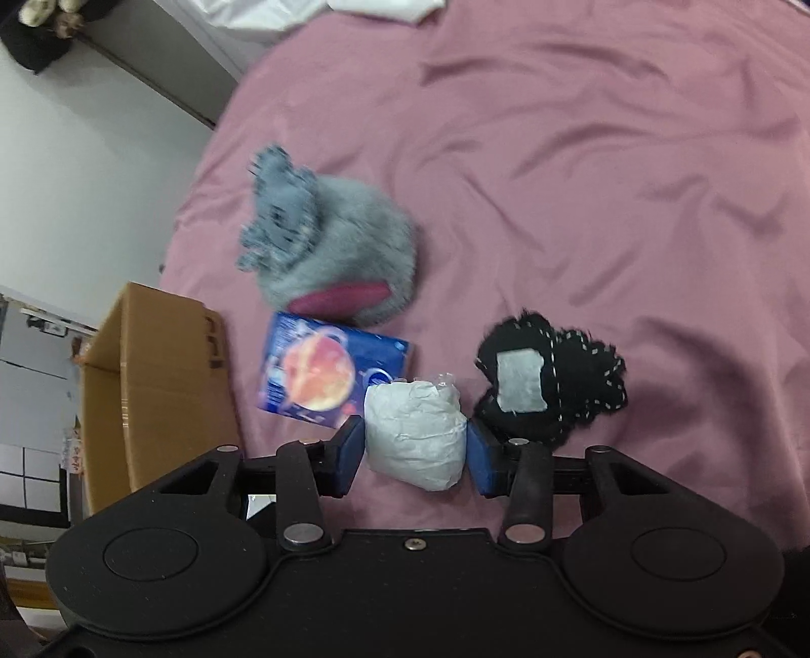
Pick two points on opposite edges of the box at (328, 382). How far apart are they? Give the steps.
Real size ≈ 4.7 cm
Opposite edges: (319, 424), (342, 326)
Apparent size = √((342 - 319)² + (424 - 326)²) = 101 px
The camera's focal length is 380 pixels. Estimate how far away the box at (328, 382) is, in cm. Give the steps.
Distance = focal length × real size / apparent size = 380 × 4.7 / 101 = 17.7 cm
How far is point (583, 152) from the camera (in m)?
0.159
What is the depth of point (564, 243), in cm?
15.6
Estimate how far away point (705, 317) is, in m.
0.111
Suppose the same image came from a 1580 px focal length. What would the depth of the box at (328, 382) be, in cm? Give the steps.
Distance = focal length × real size / apparent size = 1580 × 4.7 / 101 = 73.5 cm
